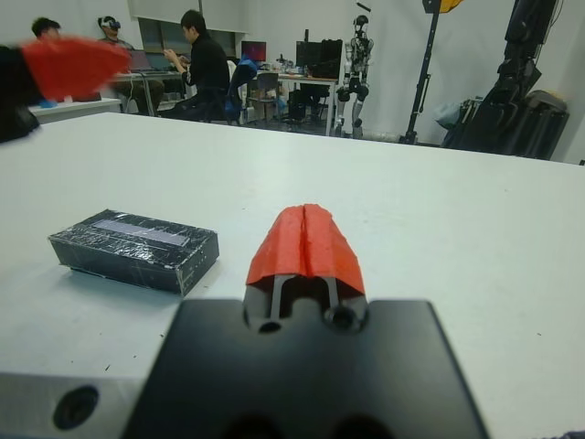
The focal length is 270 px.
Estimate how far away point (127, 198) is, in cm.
33.6
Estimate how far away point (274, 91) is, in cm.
341.7
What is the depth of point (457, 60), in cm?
274.1
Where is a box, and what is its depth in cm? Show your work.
Pixel: (133, 249)
Edges: (57, 232), (211, 266)
Size in pixels = √((211 − 57)² + (266 − 232)²) = 158 px
True size ≈ 12.0 cm
Depth = focal length × true size ÷ size in pixels = 270 × 12.0 ÷ 158 = 20.5 cm
